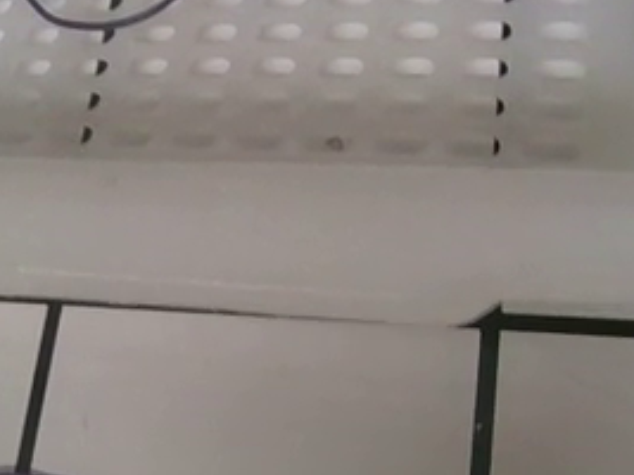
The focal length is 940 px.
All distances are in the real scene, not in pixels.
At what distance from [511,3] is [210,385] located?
0.110 meters

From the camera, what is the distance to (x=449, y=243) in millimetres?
99

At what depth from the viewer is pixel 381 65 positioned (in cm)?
22.7

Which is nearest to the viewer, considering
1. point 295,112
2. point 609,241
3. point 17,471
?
point 609,241

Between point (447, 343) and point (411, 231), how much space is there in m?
0.105

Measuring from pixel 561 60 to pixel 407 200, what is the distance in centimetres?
13.0

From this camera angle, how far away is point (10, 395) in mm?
210

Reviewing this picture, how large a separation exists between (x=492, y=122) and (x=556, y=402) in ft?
0.207

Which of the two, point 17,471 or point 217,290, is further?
point 17,471

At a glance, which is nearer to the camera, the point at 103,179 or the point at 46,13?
the point at 103,179

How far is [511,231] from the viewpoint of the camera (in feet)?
0.324

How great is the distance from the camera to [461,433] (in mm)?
193

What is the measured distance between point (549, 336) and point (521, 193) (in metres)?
0.104

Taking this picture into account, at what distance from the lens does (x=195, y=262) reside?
102 mm

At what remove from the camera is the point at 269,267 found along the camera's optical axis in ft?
0.333

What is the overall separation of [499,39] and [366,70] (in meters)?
0.030

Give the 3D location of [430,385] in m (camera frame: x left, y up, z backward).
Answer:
(-0.023, -0.031, -0.198)

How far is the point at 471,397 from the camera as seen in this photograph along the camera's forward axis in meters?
0.195

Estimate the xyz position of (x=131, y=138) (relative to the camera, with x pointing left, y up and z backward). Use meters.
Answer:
(0.045, 0.024, -0.230)

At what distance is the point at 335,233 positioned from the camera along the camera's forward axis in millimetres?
101

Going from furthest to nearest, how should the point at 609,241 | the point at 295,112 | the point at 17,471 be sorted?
the point at 295,112
the point at 17,471
the point at 609,241

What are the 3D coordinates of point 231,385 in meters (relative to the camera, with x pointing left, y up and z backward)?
(0.019, -0.032, -0.204)
